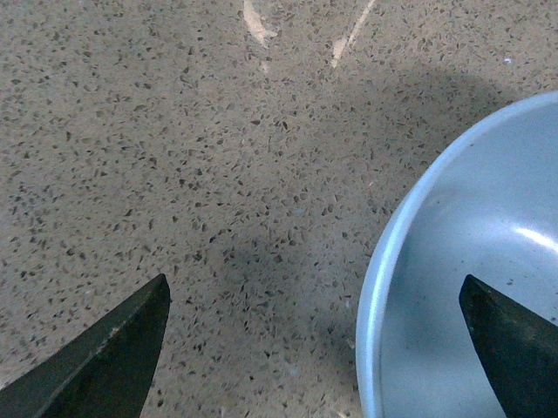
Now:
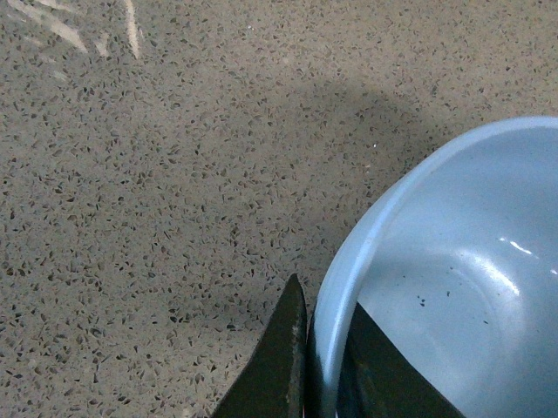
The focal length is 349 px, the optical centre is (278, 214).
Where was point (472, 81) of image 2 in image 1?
out of view
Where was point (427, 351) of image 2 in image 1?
out of view
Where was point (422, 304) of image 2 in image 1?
out of view
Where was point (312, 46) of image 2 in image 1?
out of view
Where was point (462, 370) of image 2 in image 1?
out of view
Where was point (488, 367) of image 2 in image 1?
out of view
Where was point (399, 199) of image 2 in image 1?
moved
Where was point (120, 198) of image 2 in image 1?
hidden
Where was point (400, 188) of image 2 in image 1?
moved
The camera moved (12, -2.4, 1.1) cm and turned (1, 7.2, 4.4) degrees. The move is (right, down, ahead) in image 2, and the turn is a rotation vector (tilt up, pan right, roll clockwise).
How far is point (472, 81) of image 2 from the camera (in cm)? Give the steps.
Same point in image 1: out of view, so can't triangulate
Depth ~ 19.1 cm
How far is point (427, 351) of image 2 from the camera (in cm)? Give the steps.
Same point in image 1: out of view, so can't triangulate
Depth ~ 12.9 cm
